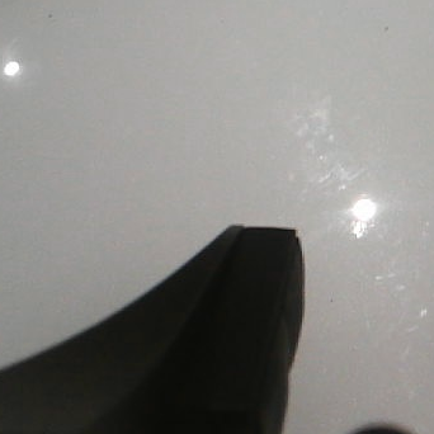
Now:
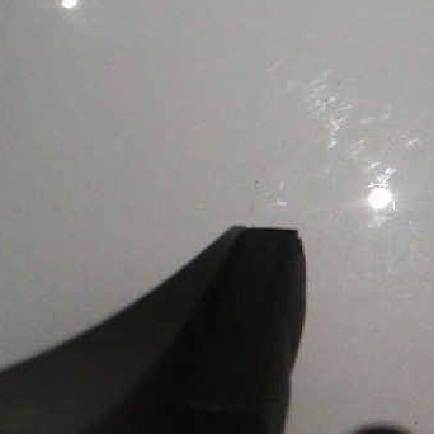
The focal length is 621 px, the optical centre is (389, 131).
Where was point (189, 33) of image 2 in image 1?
[119, 252]
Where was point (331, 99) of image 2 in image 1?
hidden
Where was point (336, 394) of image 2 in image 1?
out of view
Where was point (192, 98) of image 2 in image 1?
hidden
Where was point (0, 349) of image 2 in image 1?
out of view
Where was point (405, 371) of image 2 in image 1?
out of view
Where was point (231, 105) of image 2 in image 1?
hidden
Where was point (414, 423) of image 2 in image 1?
out of view
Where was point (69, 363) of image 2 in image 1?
on the gripper
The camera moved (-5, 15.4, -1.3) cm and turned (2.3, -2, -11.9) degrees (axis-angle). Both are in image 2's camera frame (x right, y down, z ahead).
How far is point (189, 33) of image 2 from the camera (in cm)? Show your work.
In image 1: (119, 252)
Lens distortion: small
With the camera's turn undone = (119, 252) rotated by (-2.3, 2, 11.9) degrees = (121, 220)
Shift in y = 220 - 33 = 187 px
Pixels from centre = 220 - 131 = 89 px
Depth = (focal length × move down - pixels from centre × move ahead) / shift = (621 × 15.4 - 89 × (-1.3)) / 187 = (9563.4 - (-115.7)) / 187 = 9679.1 / 187 = 51.8 cm
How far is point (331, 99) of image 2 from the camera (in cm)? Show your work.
In image 1: hidden, so can't triangulate
Depth by eye ≈ 46.0 cm
